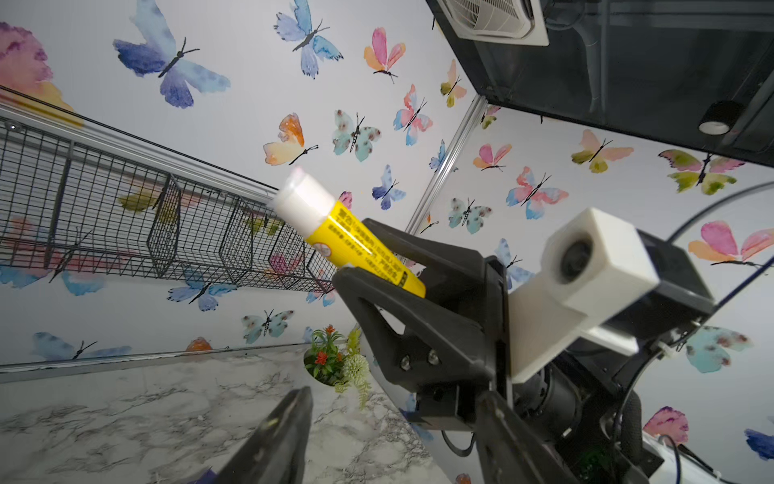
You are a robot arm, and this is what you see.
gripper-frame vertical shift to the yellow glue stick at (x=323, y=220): up: 2 inches
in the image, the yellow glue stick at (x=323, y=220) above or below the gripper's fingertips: above
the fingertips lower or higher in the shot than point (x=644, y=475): higher
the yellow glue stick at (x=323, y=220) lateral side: left
